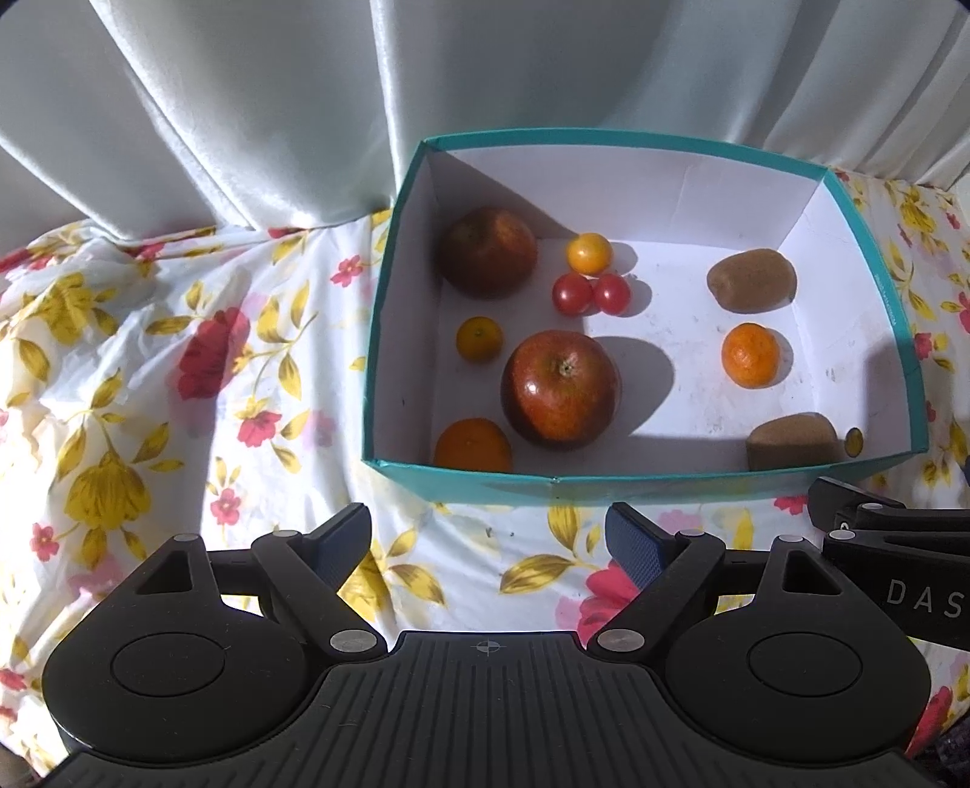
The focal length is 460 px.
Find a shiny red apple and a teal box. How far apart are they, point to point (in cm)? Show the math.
Shiny red apple: pixel (561, 381), depth ~ 24.2 cm
Teal box: pixel (675, 203), depth ~ 28.7 cm
Difference in the image plane ~ 16.4 cm
Depth difference = 28.7 - 24.2 = 4.5 cm
Total distance = sqrt(difference in the image plane**2 + depth difference**2) = sqrt(16.4**2 + 4.5**2) = 17.0 cm
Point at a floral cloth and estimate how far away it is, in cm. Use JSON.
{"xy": [183, 381], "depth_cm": 32.0}
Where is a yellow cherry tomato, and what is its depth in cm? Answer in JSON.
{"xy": [587, 253], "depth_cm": 30.2}
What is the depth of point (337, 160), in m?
0.303
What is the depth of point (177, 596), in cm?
6.2
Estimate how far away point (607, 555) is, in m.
0.260
